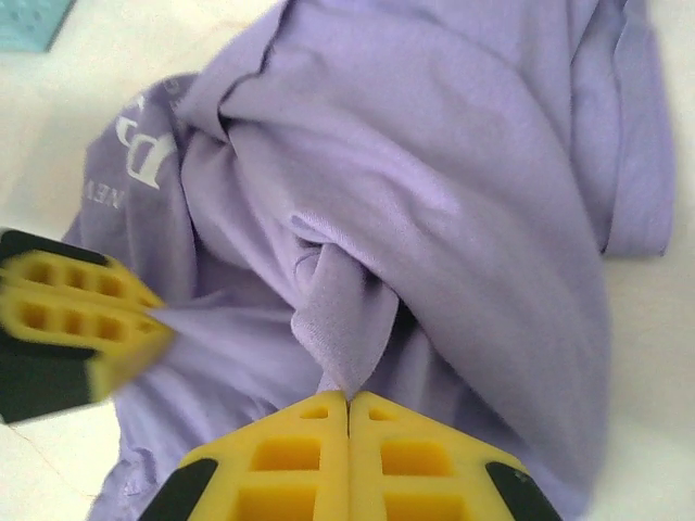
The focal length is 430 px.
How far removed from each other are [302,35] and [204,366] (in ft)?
0.547

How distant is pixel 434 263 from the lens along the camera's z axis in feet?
0.438

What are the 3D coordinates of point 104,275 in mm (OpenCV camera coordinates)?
(-99, 6, 174)

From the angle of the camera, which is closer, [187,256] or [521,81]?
[521,81]

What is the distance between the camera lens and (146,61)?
15.02 inches

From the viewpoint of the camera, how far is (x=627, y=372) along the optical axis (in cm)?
17.1

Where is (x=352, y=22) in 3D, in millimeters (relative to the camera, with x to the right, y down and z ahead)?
(3, -117, 209)

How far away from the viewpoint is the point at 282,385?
0.163 metres

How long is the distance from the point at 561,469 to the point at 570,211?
9.3cm

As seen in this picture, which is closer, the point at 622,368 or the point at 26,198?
the point at 622,368

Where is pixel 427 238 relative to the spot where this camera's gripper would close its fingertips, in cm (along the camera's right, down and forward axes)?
(2.5, -4.1, 4.3)

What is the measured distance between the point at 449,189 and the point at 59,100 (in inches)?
17.88

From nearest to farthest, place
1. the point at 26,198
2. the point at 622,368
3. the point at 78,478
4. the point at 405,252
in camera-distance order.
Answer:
the point at 405,252 < the point at 622,368 < the point at 78,478 < the point at 26,198

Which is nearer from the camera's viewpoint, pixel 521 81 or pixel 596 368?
pixel 596 368

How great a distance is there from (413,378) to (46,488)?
292mm

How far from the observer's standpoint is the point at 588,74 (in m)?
0.193

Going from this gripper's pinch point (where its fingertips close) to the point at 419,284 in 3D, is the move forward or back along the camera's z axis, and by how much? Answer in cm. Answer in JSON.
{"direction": "forward", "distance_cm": 3.6}

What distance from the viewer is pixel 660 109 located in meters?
0.184

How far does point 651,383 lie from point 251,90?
21.1 centimetres

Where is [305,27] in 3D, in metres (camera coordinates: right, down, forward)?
(-0.020, -0.118, 0.215)

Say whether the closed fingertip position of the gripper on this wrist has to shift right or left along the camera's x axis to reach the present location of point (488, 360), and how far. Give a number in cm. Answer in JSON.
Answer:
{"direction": "right", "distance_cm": 4.4}

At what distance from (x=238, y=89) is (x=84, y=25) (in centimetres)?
37.8

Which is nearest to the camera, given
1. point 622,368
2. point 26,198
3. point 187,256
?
point 622,368

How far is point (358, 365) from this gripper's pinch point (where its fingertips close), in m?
0.013

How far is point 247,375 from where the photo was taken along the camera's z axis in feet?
0.560

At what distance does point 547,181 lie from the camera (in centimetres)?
16.1

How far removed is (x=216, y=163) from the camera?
0.655ft
